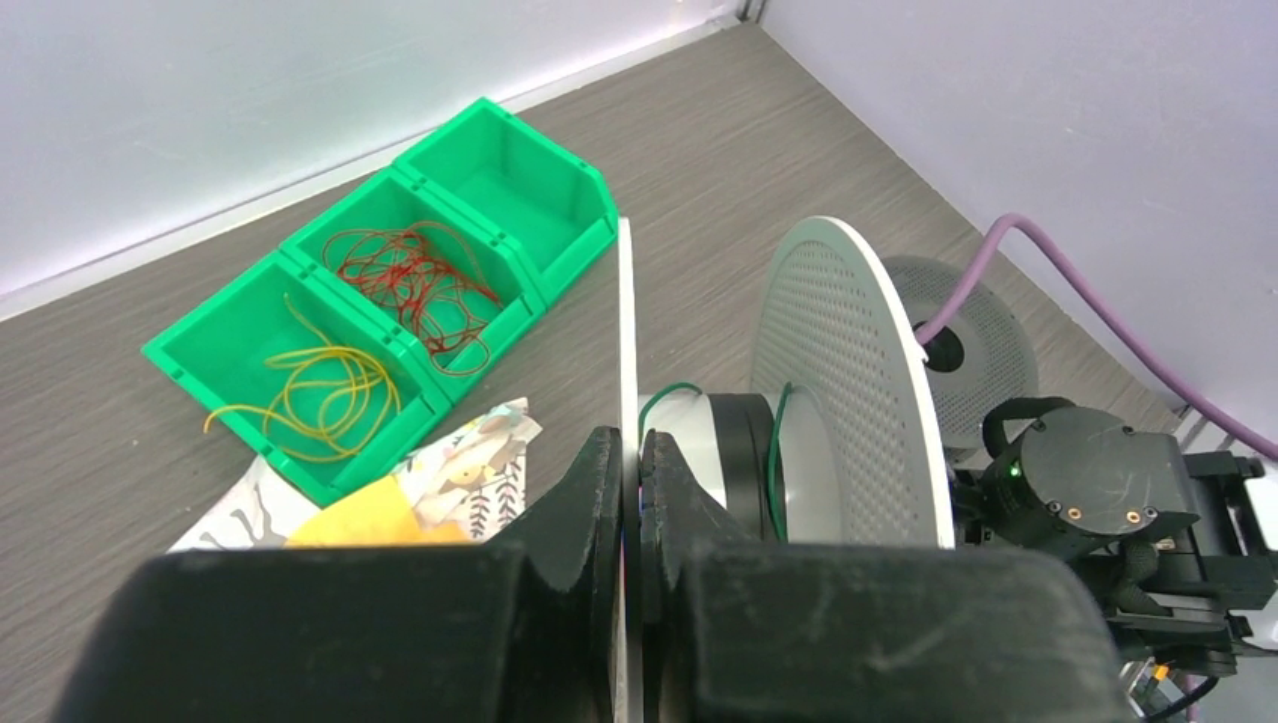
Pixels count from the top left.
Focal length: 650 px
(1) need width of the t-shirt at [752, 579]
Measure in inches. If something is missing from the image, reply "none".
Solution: none
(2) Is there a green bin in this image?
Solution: yes
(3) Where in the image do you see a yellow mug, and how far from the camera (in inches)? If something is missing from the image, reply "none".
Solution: none
